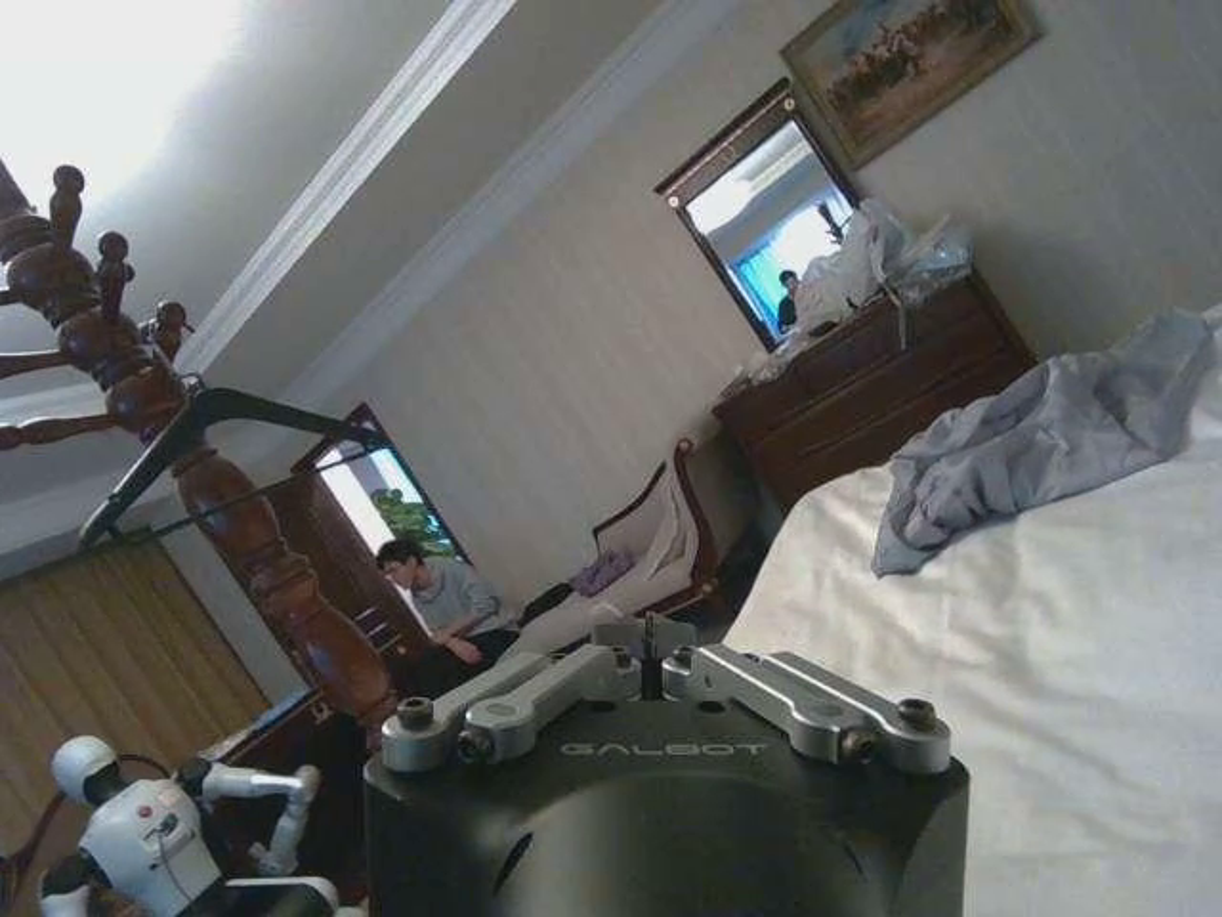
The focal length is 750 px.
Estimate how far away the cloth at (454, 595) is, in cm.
395.1
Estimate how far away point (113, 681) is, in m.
4.54
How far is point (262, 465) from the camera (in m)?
5.21
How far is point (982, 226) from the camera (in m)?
3.12
